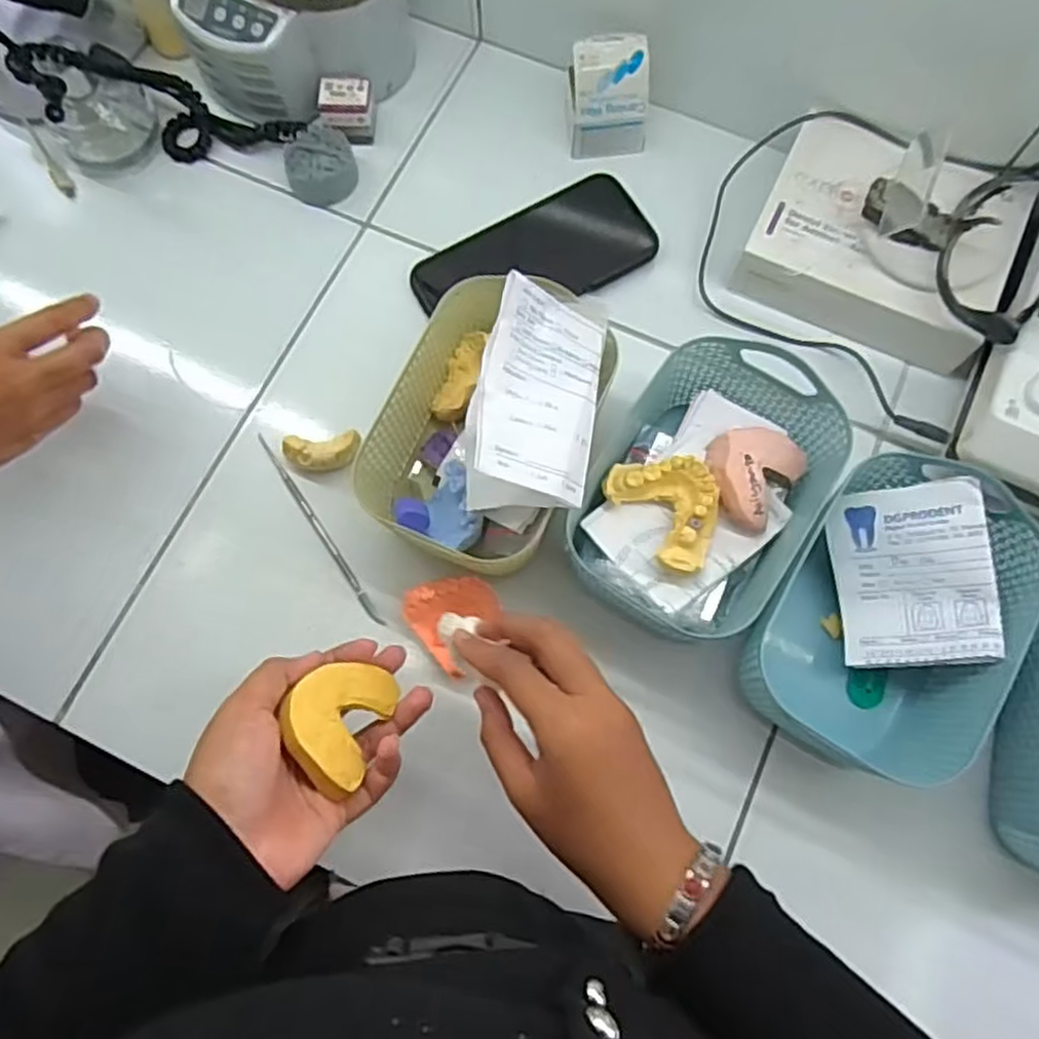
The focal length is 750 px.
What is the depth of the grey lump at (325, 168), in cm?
56.4
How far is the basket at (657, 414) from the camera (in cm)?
45.3
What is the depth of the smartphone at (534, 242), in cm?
54.3
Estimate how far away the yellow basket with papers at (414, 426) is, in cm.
42.8
